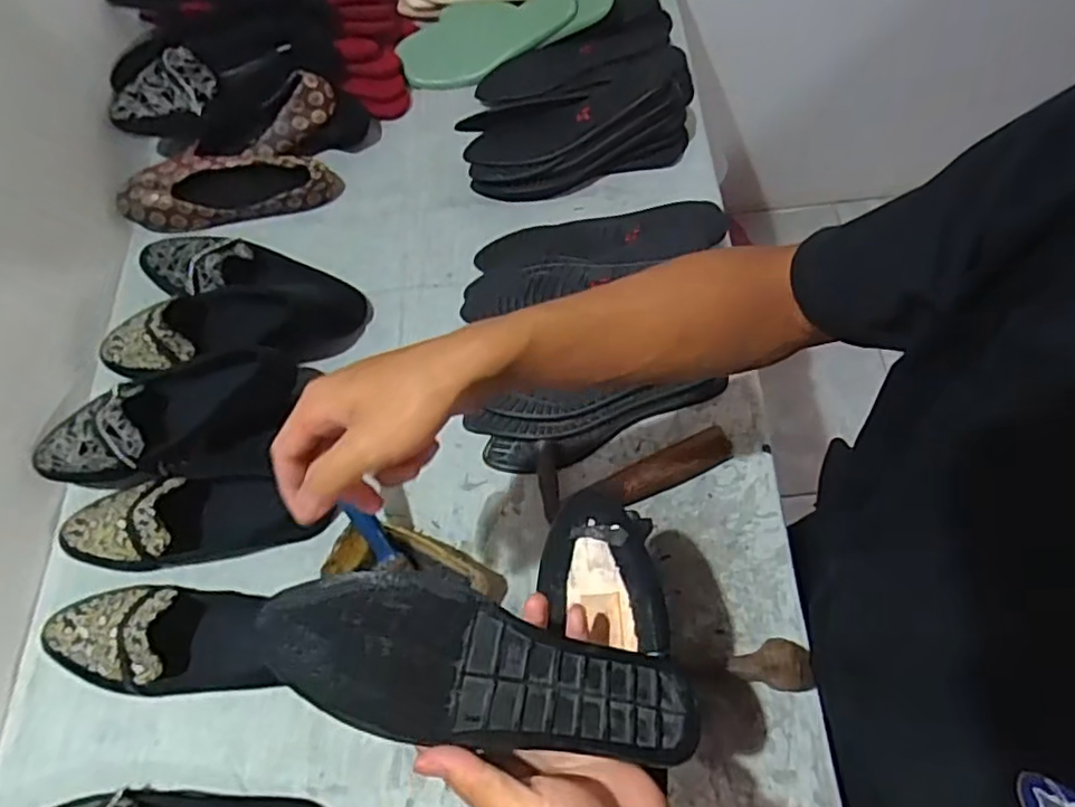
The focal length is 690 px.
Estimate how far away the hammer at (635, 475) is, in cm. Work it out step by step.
Opposite edges: (539, 486), (733, 446)
Actual size across the line of sight ≈ 18.7 cm
Size in pixels = √((733 − 539)² + (486 − 446)²) = 198 px
Depth = focal length × actual size / size in pixels = 690 × 18.7 / 198 = 65.2 cm
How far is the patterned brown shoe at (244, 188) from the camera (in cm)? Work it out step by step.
Opposite edges: (116, 205), (329, 167)
Actual size across the line of sight ≈ 25.1 cm
Size in pixels = √((329 − 116)² + (205 − 167)²) = 216 px
Depth = focal length × actual size / size in pixels = 690 × 25.1 / 216 = 80.2 cm
